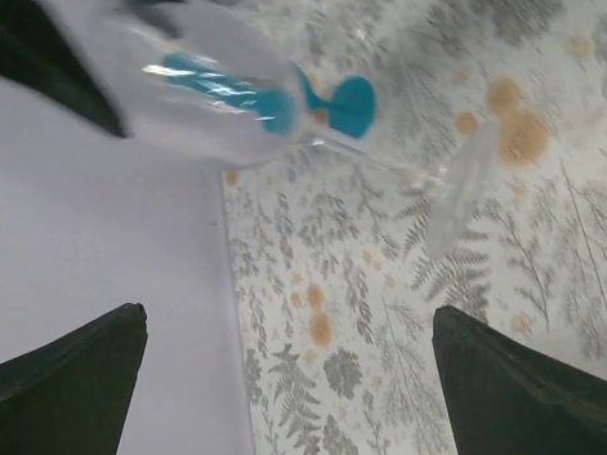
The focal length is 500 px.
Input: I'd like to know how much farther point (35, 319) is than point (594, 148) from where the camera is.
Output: 23.0 cm
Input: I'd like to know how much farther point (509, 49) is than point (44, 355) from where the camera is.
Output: 33.1 cm
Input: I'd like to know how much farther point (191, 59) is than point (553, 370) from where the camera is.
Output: 12.1 cm
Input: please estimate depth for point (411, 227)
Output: 50.7 cm
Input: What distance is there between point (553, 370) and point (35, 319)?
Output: 64.3 cm
